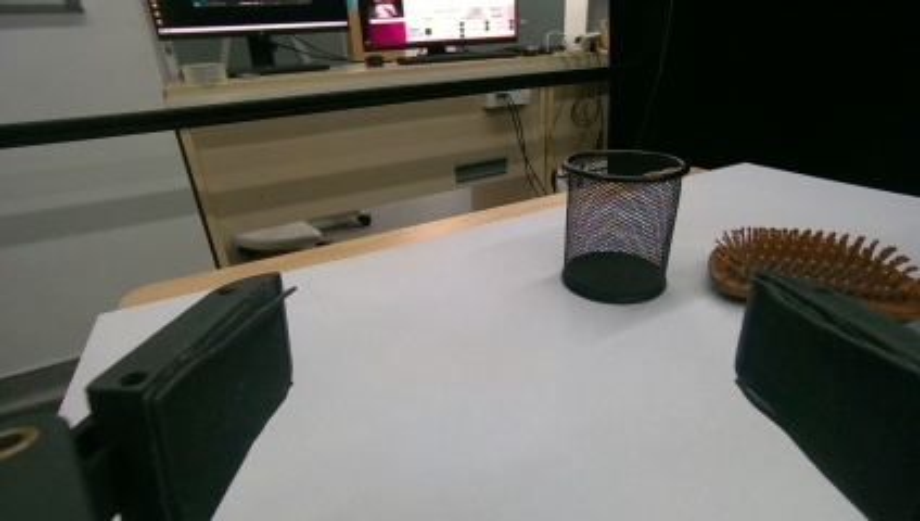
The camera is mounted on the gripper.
If the cup and the wooden hairbrush exchange spots in this image, where does the wooden hairbrush sit relative to the cup, left or right?
=> left
If you removed whichever of the cup or the wooden hairbrush is further left in the image, which would remain?
=> the wooden hairbrush
